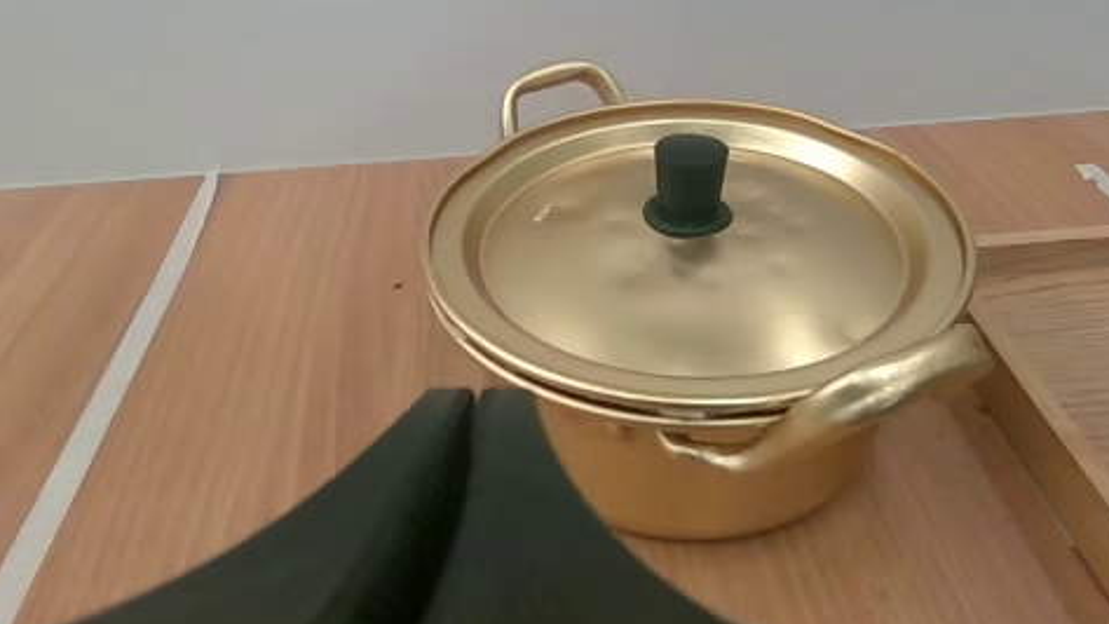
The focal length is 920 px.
Input: Is the black knob's width bigger than 8.6 millimetres? Reply YES or NO.
Output: YES.
Input: What would a ruler say the black knob is, lengthwise?
Output: 31 millimetres.
Input: Determine the distance from the black knob located at (688, 207) to the lid located at (667, 254).
Output: 17 millimetres.
